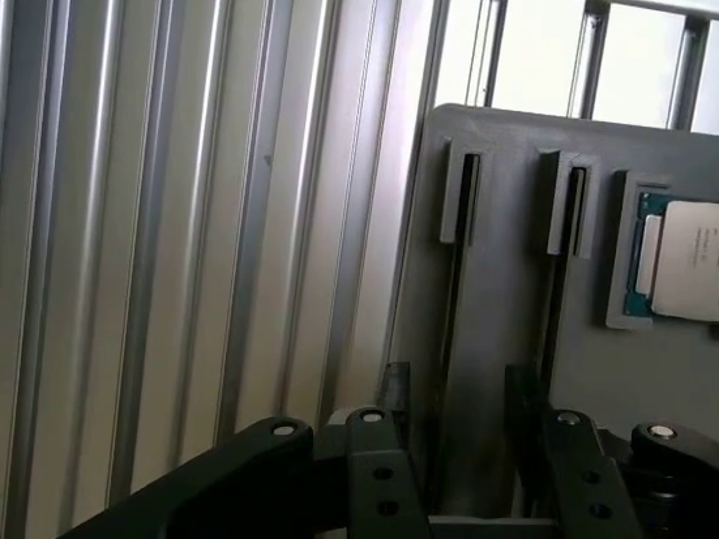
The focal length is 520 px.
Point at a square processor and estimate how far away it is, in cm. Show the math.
Position in the image: (702, 255)
Edges: (697, 320), (709, 202)
Apparent size = √((709 − 697)² + (320 − 202)²) = 119 px
Actual size ≈ 4.3 cm
Depth = focal length × actual size ÷ apparent size = 520 × 4.3 ÷ 119 = 18.8 cm
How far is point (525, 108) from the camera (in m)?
0.20
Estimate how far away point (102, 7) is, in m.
0.19
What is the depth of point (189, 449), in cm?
20.5
